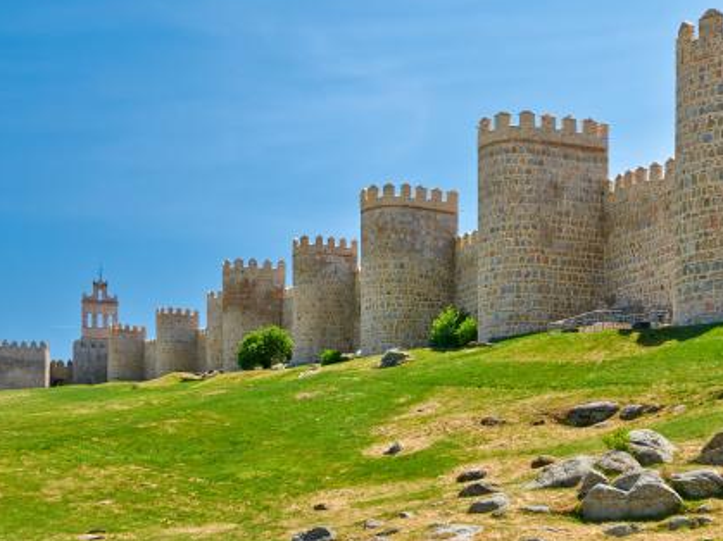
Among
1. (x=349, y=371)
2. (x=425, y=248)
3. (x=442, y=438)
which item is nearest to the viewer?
(x=442, y=438)

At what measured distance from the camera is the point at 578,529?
16.5 metres

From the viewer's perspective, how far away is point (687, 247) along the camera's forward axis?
34449 millimetres

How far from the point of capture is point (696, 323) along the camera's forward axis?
3396 centimetres

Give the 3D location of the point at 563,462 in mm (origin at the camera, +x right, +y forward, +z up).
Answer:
(3106, 19837, -2962)

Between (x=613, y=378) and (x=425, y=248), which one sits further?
(x=425, y=248)

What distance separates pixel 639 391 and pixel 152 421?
12.0m

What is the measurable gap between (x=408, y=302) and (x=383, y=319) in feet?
4.07

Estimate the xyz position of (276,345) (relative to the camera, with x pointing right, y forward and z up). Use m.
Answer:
(-4.25, 65.41, -3.78)

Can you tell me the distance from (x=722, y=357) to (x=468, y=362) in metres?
9.40

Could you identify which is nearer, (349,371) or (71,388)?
(349,371)

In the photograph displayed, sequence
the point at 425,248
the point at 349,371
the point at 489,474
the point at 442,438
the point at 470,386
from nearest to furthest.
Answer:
the point at 489,474, the point at 442,438, the point at 470,386, the point at 349,371, the point at 425,248

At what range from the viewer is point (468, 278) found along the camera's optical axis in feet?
176

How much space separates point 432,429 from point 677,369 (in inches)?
220

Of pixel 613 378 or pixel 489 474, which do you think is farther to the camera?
pixel 613 378

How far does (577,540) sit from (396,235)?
38.9 m

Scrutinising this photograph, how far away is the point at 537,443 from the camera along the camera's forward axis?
24319 millimetres

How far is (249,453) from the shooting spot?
28224mm

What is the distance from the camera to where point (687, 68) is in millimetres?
35260

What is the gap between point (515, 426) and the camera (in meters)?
26.6

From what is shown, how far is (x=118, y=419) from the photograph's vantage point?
3327 cm

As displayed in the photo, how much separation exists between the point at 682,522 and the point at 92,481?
44.1ft

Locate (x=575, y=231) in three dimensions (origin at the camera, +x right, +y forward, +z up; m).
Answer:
(7.70, 46.37, 1.40)
